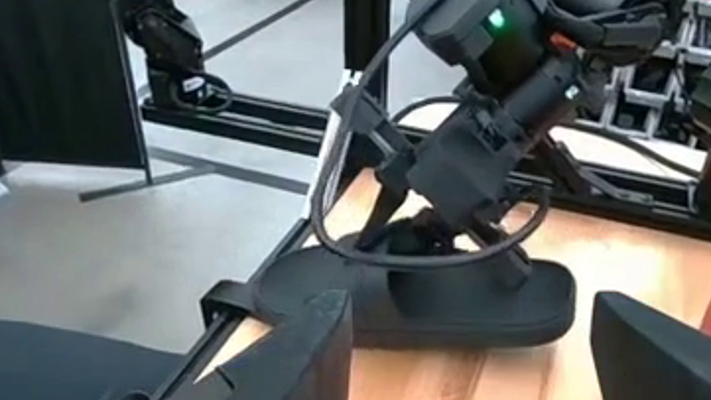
From the slide located at (453, 306) to the sole located at (534, 312) it is 5.5 cm.
In camera coordinates, the sole located at (534, 312) has a depth of 42.9 cm.
The Euclidean distance from the spot at (20, 107) to the ribbed strap located at (371, 292) measures 204.3 cm.
Along the camera's viewing axis, the slide located at (453, 306) is 43.9 cm out.
